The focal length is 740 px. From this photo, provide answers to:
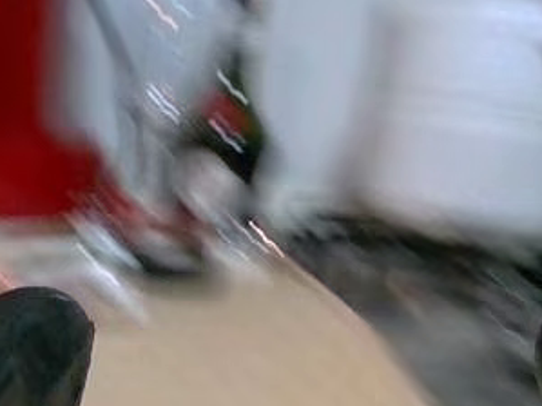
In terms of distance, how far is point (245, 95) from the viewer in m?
0.676

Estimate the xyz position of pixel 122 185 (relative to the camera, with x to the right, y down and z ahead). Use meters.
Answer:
(-0.143, -0.016, 0.705)

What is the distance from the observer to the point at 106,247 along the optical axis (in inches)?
18.75

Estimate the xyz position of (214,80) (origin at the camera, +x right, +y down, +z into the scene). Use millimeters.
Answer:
(-50, -107, 658)

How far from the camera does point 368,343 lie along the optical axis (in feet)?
1.161

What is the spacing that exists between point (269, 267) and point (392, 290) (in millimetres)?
84

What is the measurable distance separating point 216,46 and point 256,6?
53 mm

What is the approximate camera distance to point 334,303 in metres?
0.419

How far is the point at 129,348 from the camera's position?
1.006ft

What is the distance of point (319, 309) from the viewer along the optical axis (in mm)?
403

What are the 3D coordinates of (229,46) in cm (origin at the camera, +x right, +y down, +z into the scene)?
(-3.7, -13.9, 66.6)

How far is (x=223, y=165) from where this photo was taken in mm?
645

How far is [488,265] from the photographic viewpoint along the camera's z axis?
563 millimetres

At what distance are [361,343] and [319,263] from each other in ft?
0.640

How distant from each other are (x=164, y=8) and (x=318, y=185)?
23.6 cm

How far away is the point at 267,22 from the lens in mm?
757

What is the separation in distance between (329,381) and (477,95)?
31.9 centimetres

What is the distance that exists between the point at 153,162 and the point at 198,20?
14.1 centimetres
